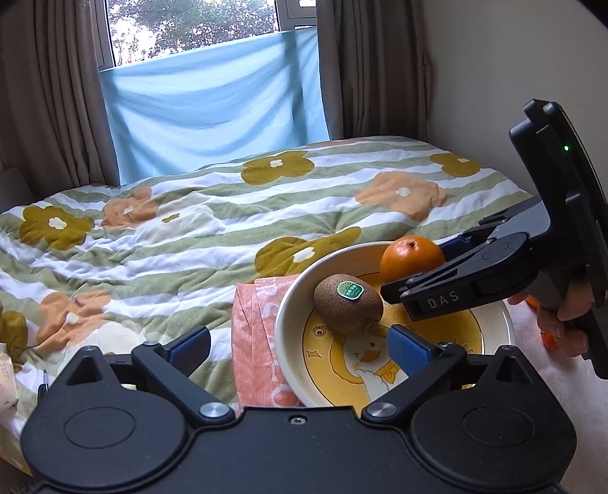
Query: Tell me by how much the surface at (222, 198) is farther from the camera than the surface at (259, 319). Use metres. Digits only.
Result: 0.614
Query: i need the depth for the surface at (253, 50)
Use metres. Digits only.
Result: 1.094
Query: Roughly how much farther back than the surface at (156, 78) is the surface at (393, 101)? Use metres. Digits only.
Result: 0.242
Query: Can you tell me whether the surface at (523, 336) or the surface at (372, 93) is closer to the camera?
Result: surface at (523, 336)
